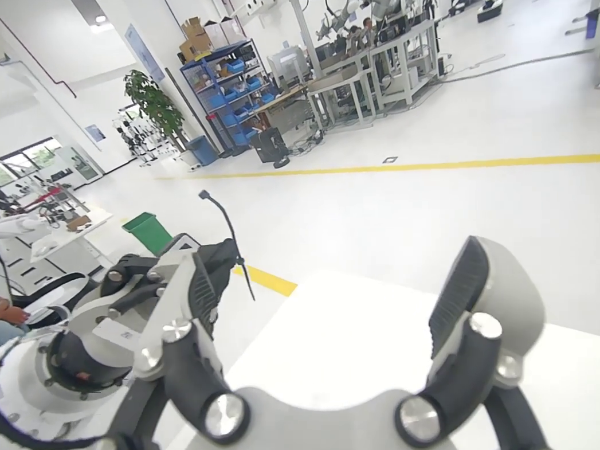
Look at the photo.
need width of the plant
I need it in feet. Return JSON. -> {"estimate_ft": 1.7}
